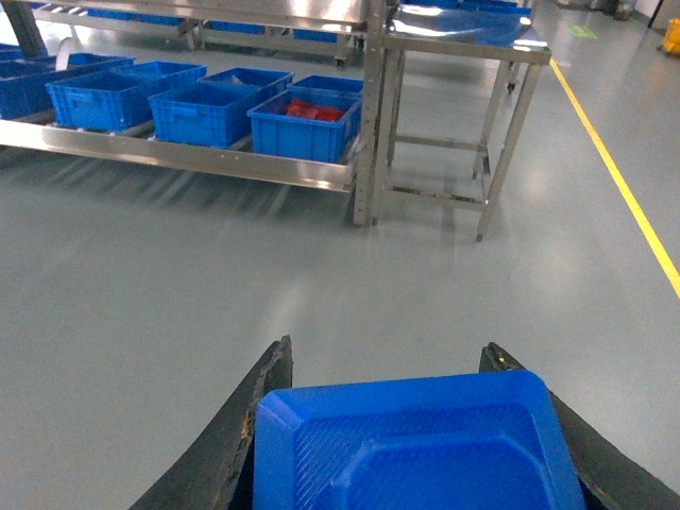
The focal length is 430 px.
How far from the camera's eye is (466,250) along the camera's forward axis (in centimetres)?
182.8

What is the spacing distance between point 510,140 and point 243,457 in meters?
1.68

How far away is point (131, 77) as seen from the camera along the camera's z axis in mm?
2029

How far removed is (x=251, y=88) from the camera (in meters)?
1.93

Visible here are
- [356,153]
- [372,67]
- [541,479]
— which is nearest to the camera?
[541,479]

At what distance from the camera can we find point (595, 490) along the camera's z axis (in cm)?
6.1

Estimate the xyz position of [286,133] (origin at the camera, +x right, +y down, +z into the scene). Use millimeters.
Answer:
(-233, -487, 1567)

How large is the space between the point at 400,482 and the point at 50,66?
8.829ft

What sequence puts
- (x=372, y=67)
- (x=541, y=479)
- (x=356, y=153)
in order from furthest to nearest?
(x=356, y=153)
(x=372, y=67)
(x=541, y=479)

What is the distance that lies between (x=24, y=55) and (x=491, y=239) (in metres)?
2.62

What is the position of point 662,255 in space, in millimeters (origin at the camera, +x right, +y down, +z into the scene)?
(1364, -46, 1862)

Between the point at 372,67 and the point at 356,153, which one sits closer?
the point at 372,67

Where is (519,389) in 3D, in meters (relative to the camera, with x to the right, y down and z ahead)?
(0.027, 0.020, 0.068)

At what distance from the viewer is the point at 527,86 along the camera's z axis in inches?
56.09

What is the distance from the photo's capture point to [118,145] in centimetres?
168.1

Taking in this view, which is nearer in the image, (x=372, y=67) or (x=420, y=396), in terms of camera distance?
(x=420, y=396)

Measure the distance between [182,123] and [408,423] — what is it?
1.82 meters

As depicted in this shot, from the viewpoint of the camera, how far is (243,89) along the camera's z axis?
1938mm

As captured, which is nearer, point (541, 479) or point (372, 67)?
point (541, 479)

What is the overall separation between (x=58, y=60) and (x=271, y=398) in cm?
253.8

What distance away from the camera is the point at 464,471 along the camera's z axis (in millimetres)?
58

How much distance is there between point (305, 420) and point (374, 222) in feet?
6.22

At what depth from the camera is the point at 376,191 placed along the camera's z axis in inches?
71.73
